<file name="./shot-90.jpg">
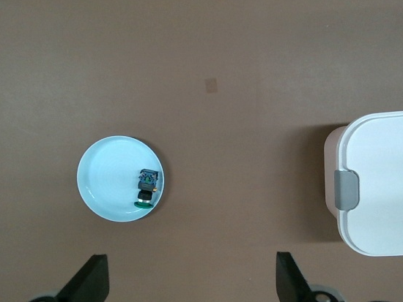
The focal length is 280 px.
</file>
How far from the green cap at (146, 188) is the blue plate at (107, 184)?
0.098 m.
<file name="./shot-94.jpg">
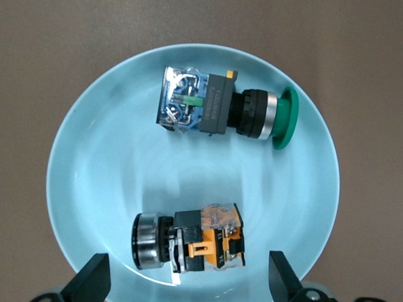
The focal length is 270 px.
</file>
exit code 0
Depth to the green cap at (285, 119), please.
0.155 m.
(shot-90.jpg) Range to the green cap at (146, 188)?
0.588 m.
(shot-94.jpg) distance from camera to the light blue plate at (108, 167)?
0.183 m.
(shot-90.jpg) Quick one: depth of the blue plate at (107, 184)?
0.622 m.
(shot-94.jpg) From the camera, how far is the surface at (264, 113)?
0.152 m.
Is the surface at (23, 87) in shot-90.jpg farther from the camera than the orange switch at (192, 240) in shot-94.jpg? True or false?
True.
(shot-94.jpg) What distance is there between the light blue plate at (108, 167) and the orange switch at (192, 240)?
0.075 m.
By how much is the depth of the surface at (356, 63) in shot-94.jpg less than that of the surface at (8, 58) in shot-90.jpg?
0.424 m.
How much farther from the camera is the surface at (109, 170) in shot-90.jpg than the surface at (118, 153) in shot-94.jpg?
0.436 m.
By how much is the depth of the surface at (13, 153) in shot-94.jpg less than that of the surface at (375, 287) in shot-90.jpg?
0.433 m.
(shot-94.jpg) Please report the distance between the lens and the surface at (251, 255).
0.195 m.
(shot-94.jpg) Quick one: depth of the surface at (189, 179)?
0.187 m.
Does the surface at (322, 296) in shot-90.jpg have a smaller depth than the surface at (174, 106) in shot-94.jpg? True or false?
True.
